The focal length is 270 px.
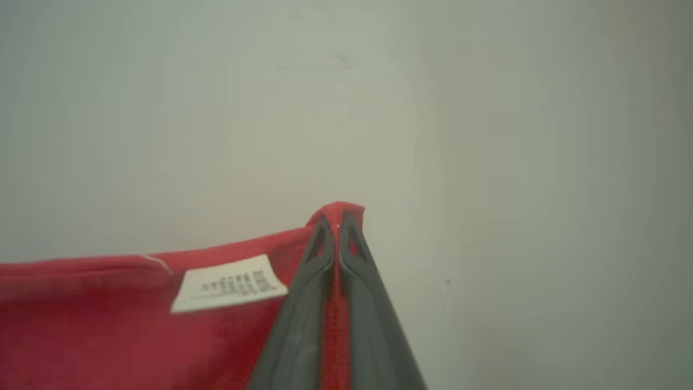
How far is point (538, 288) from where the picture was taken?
1.334ft
